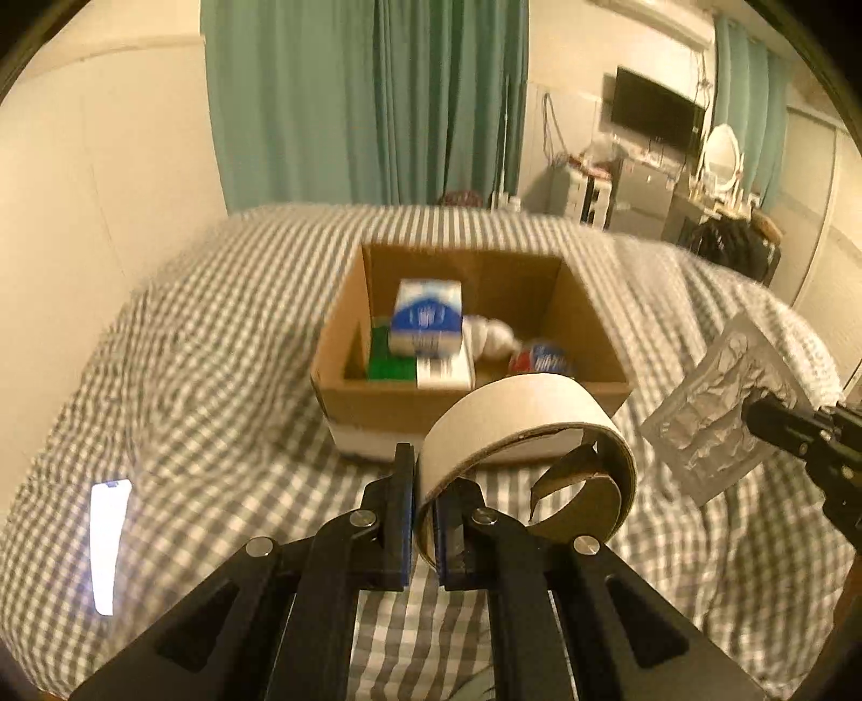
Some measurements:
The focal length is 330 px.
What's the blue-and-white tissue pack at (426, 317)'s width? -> 2.0 inches
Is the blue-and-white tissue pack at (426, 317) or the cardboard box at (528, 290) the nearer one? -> the blue-and-white tissue pack
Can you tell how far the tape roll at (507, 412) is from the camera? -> 3.5 inches
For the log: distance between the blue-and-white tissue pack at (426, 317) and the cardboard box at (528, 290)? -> 6.1 inches
